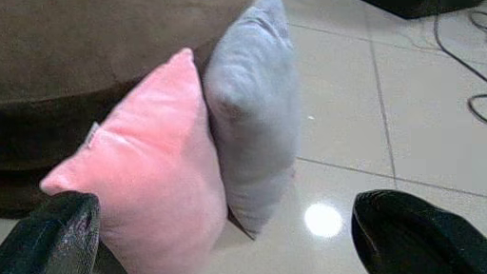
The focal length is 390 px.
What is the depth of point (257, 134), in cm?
56.7
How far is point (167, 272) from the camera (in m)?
0.60
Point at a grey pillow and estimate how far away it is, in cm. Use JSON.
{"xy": [251, 95], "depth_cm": 51.8}
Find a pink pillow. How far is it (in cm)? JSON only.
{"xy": [150, 165], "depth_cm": 48.7}
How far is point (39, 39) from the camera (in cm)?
48.5
